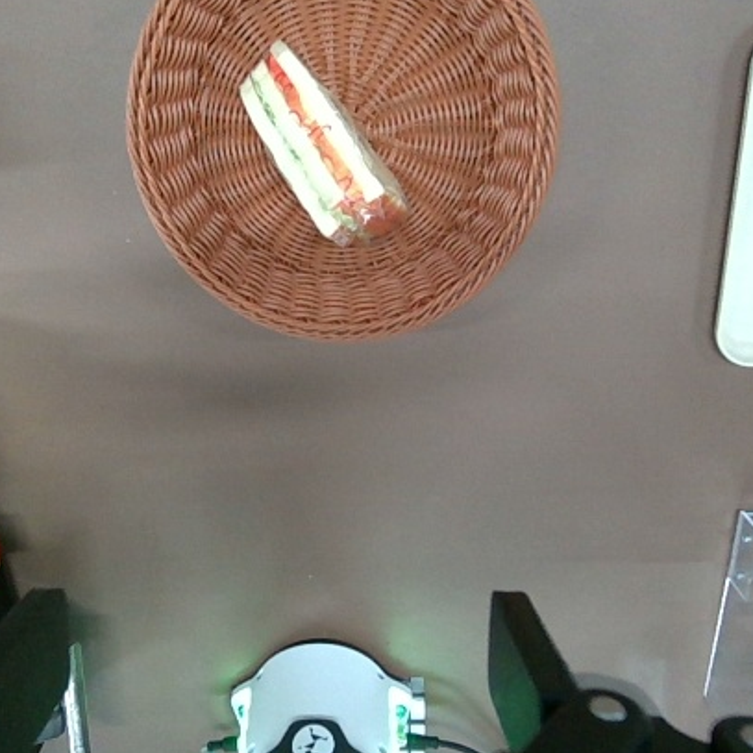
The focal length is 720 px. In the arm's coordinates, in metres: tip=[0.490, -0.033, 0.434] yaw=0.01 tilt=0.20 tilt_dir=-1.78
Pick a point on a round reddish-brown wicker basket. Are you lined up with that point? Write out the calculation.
Round reddish-brown wicker basket: pixel (404, 12)
Spot straight below the gripper: (342, 245)
Gap right in the image ≈ 0.044 m
Gap up in the image ≈ 0.163 m
Image right, in the arm's axes = (cos(yaw), sin(yaw)) = (cos(0.01), sin(0.01)) = (1.000, 0.010)
Image up, in the arm's axes = (-sin(yaw), cos(yaw)) = (-0.010, 1.000)
Move = gap right × image right + gap up × image up = 0.044 × (1.000, 0.010) + 0.163 × (-0.010, 1.000) = (0.042, 0.163) m
New position = tip + move = (0.490, -0.033) + (0.042, 0.163) = (0.532, 0.130) m
Length of the move = √(0.042² + 0.163²) = 0.168 m
Lined up (within 0.02 m)? 0.168 ≥ 0.02, so no
